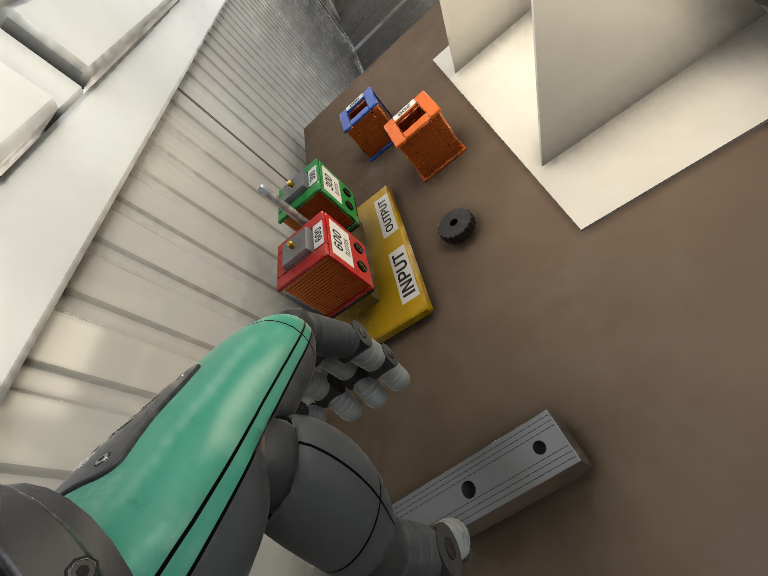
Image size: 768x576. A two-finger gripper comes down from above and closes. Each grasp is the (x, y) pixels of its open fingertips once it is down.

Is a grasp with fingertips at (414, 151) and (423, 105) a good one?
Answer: No

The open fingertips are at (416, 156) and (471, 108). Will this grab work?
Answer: No

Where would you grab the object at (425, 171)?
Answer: [[397, 161], [453, 113]]

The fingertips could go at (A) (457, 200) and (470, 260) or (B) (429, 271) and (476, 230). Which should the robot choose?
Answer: A

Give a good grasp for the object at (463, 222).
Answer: [[436, 249], [485, 209]]

